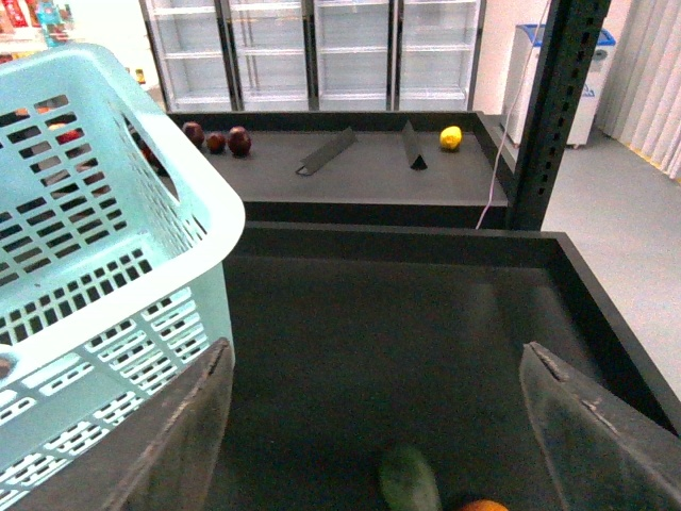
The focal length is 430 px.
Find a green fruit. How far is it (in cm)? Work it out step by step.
Position in the image: (409, 478)
Opposite edges: (378, 482), (435, 476)
Size in pixels = sqrt((435 - 378)^2 + (482 - 476)^2) = 57 px
Physical size: about 6.0 cm
Depth = focal length * physical size / size in pixels = 430 * 6.0 / 57 = 45.3 cm
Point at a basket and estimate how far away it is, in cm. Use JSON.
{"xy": [105, 245], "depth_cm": 43.0}
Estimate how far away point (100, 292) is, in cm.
41.4
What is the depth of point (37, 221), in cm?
39.1
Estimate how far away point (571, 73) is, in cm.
66.6
